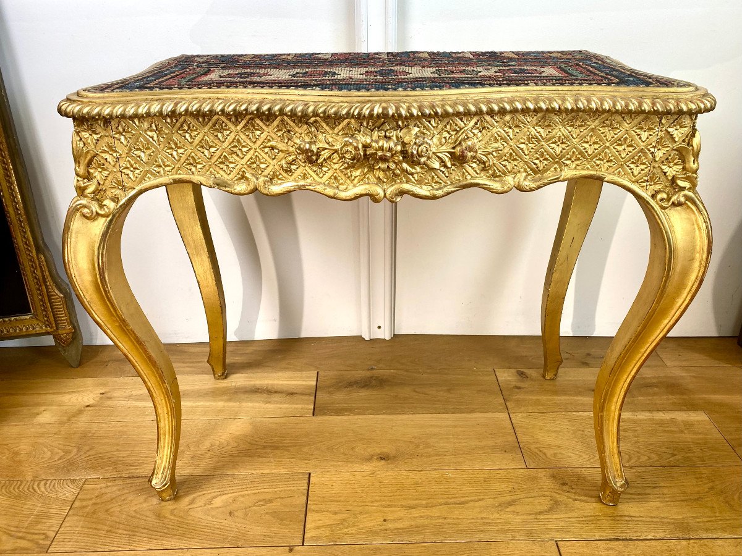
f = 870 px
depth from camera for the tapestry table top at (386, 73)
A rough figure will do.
49 inches
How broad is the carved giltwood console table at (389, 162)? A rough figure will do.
33 inches
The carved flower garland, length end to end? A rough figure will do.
12 inches
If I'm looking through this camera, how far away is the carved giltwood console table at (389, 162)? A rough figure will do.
46 inches
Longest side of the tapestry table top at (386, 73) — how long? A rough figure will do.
34 inches
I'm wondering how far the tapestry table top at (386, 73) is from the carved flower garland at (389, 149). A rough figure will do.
6 inches
